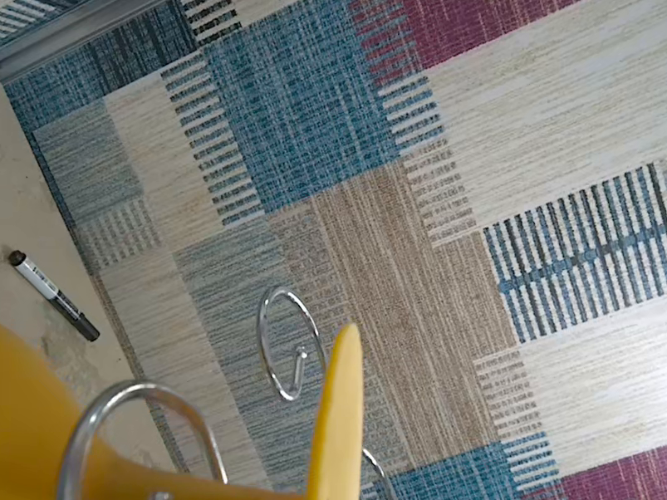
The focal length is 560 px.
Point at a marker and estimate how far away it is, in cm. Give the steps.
Position in the image: (22, 263)
Endpoints: (11, 252), (97, 338)
Span in pixels = √((97 - 11)² + (338 - 252)²) = 122 px
True span ≈ 14.0 cm
Depth = focal length × true span / span in pixels = 560 × 14.0 / 122 = 64.3 cm
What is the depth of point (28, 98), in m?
0.743
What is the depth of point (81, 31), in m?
0.699
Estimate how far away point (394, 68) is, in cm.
69.2
